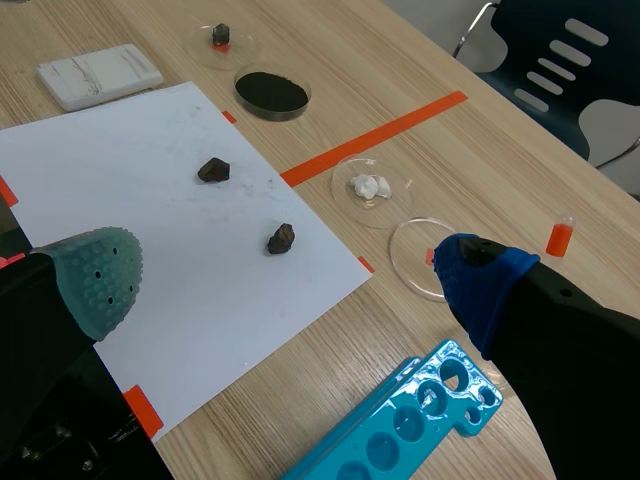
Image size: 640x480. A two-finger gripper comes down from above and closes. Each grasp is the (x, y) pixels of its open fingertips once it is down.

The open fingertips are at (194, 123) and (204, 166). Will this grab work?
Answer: No

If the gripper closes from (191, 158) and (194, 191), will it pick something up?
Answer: No

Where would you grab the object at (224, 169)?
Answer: [[207, 156], [220, 193]]

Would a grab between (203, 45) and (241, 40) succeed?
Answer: Yes

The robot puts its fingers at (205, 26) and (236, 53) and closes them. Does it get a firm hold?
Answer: Yes

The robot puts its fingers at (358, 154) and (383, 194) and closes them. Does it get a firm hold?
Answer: No

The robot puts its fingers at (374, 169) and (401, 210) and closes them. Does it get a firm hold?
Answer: No

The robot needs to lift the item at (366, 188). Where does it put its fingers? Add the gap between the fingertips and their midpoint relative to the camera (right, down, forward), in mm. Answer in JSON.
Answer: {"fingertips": [[359, 172], [377, 209]], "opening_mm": 49, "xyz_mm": [43, -49, 406]}

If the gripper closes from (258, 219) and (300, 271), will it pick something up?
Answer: Yes

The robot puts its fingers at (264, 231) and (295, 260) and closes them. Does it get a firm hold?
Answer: Yes

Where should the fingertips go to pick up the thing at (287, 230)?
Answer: [[266, 230], [297, 259]]

